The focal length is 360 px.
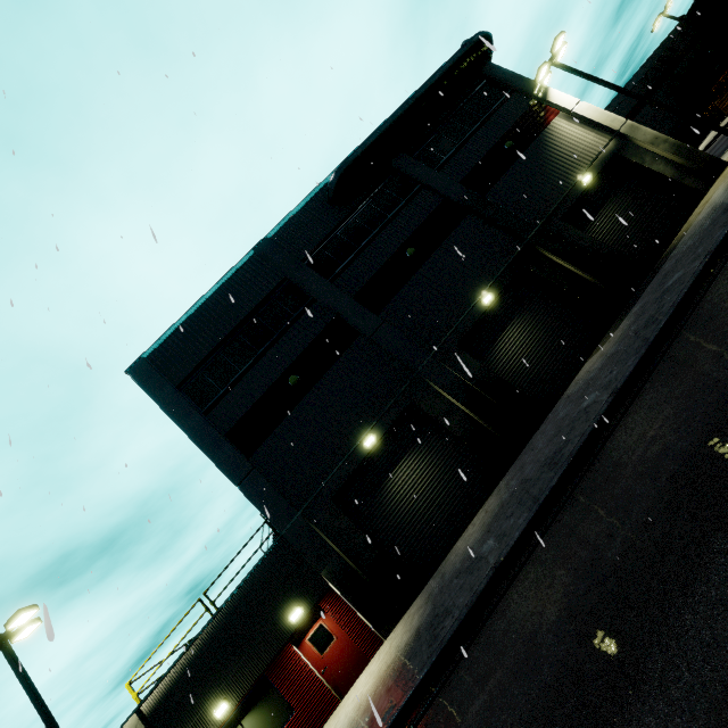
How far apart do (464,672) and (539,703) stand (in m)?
2.59

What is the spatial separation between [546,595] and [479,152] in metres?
19.5

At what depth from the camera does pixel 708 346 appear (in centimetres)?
698

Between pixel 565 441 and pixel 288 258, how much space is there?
45.1ft

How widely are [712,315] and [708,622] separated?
23.1 feet

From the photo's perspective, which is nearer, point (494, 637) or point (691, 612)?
point (691, 612)

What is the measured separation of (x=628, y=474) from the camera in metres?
6.31

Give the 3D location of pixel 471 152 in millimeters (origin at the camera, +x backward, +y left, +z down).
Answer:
(-18625, -5500, -10797)

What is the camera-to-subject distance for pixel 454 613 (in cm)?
821

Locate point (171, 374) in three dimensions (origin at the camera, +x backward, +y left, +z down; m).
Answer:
(-16.14, 8.55, 0.48)

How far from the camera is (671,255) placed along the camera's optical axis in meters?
14.0

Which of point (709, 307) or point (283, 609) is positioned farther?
point (283, 609)

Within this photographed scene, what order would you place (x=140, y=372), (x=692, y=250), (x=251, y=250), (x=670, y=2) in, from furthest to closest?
(x=670, y=2)
(x=251, y=250)
(x=140, y=372)
(x=692, y=250)

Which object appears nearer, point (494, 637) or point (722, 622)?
point (722, 622)

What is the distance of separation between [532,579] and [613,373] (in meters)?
6.29

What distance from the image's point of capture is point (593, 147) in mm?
18031

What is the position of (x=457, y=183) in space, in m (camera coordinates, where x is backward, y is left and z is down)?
(-17.81, -4.59, -8.82)

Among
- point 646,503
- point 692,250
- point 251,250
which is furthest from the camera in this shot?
point 251,250

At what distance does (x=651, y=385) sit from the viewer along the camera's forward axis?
26.5 ft

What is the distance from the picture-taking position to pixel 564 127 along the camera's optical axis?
18.6 m

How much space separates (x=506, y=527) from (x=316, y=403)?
850cm

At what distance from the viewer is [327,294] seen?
16484 millimetres

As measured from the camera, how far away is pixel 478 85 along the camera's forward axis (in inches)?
792
